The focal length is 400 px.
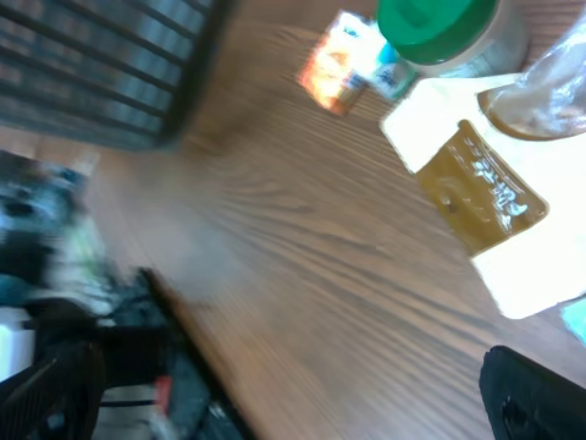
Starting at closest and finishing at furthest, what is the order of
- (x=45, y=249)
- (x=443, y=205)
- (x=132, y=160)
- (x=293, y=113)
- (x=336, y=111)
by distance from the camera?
(x=443, y=205), (x=336, y=111), (x=293, y=113), (x=132, y=160), (x=45, y=249)

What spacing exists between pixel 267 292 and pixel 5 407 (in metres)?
0.328

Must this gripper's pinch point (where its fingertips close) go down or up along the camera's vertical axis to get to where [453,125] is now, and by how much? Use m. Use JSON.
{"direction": "up", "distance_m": 0.091}

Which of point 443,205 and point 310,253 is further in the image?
point 310,253

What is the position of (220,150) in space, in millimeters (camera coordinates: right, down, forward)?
(-92, -87, 501)

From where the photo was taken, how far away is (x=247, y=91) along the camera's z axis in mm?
485

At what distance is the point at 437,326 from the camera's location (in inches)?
10.52

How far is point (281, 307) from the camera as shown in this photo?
37.4 cm

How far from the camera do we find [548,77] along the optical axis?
0.205m

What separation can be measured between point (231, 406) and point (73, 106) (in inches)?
15.10

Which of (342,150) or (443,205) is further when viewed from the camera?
(342,150)

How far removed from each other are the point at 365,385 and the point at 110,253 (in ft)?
1.773

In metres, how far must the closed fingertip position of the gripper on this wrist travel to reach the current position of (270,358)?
0.291

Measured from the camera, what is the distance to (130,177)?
0.688 m

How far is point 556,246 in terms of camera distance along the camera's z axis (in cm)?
20.8

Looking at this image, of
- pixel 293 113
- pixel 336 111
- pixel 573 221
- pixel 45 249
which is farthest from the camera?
pixel 45 249

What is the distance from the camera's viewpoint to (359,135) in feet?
1.143

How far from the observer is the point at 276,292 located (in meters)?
0.381

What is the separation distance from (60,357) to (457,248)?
9.69 inches

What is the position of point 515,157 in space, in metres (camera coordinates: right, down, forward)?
(0.120, -0.034, 0.212)

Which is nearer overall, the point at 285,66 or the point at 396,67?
the point at 396,67

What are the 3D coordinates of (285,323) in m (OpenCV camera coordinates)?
(-0.007, 0.095, 0.365)

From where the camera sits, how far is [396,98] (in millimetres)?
325

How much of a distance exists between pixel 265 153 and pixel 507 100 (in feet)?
0.871

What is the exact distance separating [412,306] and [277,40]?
1.115 feet

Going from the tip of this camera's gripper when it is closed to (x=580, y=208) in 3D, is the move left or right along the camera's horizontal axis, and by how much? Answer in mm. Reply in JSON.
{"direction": "right", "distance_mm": 146}

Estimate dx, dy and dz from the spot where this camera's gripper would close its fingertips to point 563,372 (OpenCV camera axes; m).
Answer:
(0.148, 0.049, 0.120)
